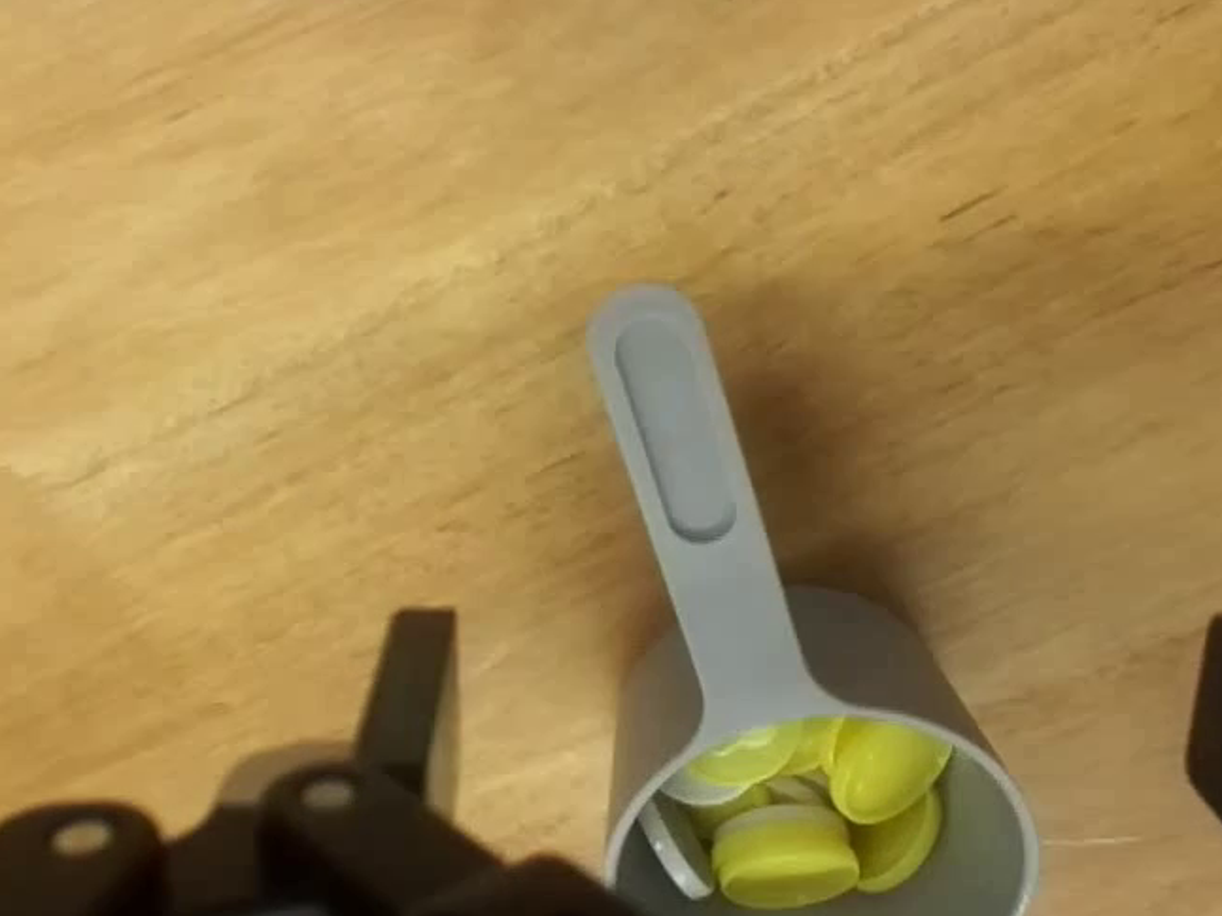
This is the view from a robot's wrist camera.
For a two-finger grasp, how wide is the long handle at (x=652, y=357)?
0.019m
